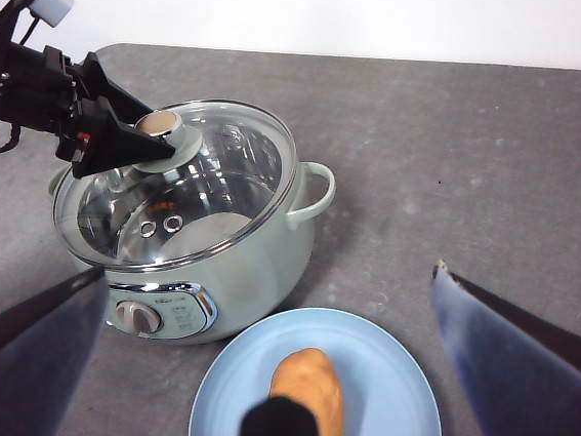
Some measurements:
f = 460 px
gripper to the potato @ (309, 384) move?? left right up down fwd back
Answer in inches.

1.2 inches to the right, 7.7 inches down, 6.4 inches forward

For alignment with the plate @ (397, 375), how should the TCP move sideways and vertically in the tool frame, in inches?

4.3 inches to the right, 8.8 inches down

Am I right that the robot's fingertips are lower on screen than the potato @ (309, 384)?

no

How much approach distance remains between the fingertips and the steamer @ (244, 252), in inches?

8.9 inches

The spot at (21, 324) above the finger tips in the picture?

no

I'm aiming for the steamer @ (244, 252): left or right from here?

left

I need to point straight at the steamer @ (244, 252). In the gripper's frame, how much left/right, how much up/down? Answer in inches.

0.9 inches to the left, 4.6 inches down

